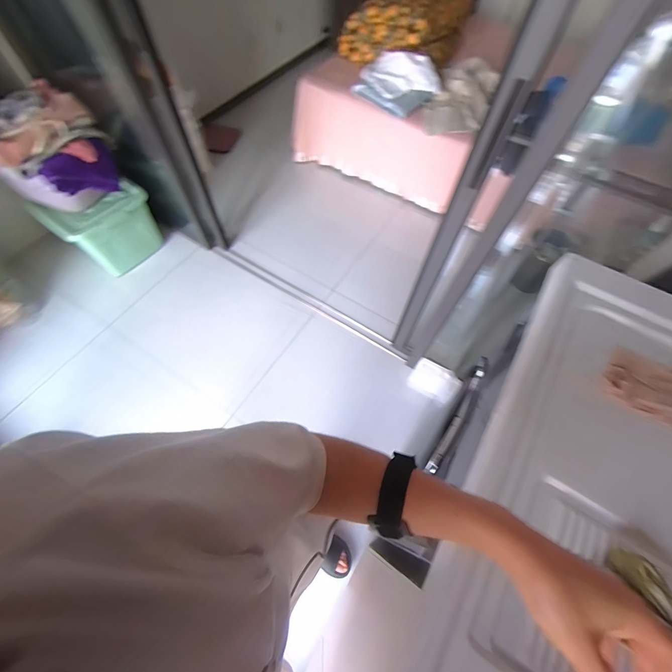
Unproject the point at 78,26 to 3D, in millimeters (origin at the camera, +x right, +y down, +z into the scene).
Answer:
(-976, -1172, 1218)

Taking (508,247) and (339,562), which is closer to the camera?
(339,562)

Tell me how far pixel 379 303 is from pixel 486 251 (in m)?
0.968

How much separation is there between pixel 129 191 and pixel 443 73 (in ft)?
5.592

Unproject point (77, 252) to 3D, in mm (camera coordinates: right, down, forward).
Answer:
(-1192, -386, 1482)

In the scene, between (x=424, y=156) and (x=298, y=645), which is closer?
(x=298, y=645)

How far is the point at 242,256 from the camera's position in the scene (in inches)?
70.80

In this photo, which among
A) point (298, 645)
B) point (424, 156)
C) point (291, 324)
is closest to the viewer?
point (298, 645)

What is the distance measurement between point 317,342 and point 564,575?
4.664 ft

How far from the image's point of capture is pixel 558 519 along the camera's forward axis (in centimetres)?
45.6

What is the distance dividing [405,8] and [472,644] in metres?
2.289

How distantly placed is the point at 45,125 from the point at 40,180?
0.196 meters

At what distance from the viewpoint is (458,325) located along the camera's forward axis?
57.46 inches

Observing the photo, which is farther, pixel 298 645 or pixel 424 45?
pixel 424 45

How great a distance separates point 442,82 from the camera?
5.614 ft

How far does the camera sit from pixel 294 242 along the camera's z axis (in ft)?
5.895

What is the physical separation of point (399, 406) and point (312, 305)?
69.1 cm

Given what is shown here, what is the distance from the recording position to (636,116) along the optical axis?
4.056ft

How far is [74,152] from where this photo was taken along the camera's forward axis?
4.142 ft

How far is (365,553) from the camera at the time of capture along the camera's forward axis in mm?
1094

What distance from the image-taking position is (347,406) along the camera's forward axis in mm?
1680

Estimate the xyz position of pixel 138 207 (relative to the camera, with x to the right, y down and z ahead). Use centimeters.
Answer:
(-93.7, -60.8, 152.3)

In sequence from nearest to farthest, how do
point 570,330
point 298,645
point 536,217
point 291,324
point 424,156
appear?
1. point 570,330
2. point 298,645
3. point 536,217
4. point 291,324
5. point 424,156
